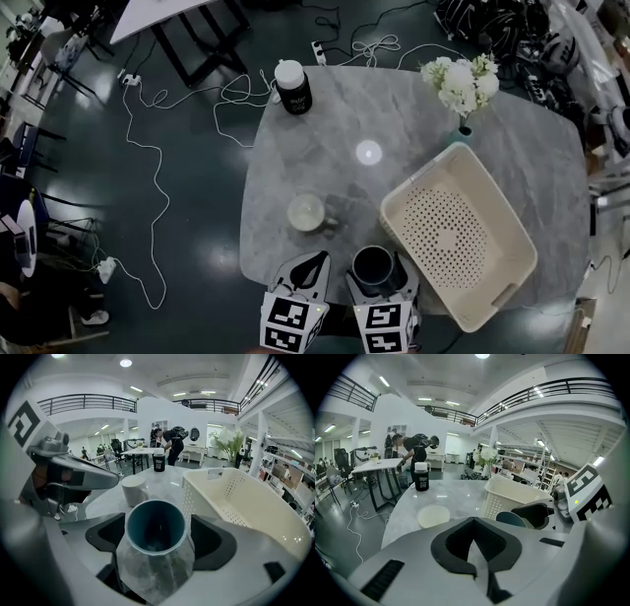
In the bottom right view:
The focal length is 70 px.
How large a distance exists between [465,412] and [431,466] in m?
3.946

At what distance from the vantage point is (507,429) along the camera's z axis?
305.0 cm

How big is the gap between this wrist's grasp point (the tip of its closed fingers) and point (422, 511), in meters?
0.142

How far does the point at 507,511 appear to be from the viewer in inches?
6.85

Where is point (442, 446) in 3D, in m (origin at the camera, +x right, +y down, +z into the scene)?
(-1.313, -1.559, 3.029)

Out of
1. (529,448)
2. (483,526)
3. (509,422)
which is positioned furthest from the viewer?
(509,422)

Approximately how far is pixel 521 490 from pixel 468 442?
5705 millimetres

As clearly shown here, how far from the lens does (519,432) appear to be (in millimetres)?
2810

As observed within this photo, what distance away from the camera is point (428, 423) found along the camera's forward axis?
7.900ft

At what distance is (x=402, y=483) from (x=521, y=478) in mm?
3654

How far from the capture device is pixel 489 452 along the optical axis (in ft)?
1.335

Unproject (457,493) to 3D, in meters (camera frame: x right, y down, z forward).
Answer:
(-0.091, 0.075, 0.439)

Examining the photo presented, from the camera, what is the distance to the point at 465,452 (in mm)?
5391

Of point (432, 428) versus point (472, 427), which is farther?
point (472, 427)

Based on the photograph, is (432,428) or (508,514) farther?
(432,428)

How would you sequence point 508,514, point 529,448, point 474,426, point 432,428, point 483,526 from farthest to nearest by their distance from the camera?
point 474,426 → point 432,428 → point 529,448 → point 508,514 → point 483,526

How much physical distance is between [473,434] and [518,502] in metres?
5.397

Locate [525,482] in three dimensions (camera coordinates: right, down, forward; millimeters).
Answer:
(1510, 31, 1833)

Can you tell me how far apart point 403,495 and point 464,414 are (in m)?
5.710

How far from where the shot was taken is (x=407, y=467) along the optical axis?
2.571 meters

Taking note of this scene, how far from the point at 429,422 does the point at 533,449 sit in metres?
3.972

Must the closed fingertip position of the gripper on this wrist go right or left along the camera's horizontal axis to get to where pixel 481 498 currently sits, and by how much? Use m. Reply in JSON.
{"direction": "right", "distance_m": 0.049}

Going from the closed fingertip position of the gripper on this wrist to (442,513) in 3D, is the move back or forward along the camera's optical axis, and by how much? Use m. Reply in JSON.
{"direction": "forward", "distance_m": 0.064}

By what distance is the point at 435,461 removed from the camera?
118.82 inches

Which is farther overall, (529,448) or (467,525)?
(529,448)

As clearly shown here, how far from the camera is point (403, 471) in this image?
232.5cm

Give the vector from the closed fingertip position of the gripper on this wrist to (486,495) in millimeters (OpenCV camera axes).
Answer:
(40, -7, 126)
